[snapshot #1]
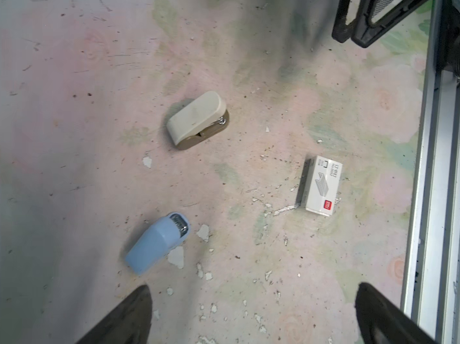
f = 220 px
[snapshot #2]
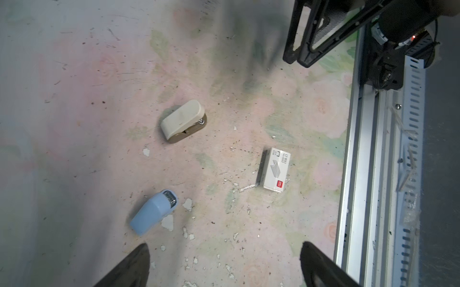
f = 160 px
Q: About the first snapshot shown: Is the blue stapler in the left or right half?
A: Left
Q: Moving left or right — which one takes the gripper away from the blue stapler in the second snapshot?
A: Right
